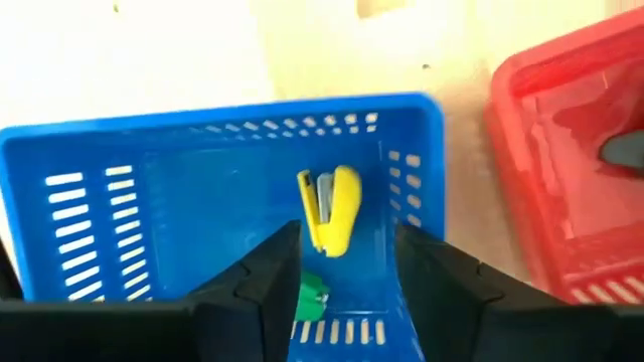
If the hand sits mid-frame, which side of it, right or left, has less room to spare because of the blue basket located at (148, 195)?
left
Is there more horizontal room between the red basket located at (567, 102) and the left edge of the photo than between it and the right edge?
yes
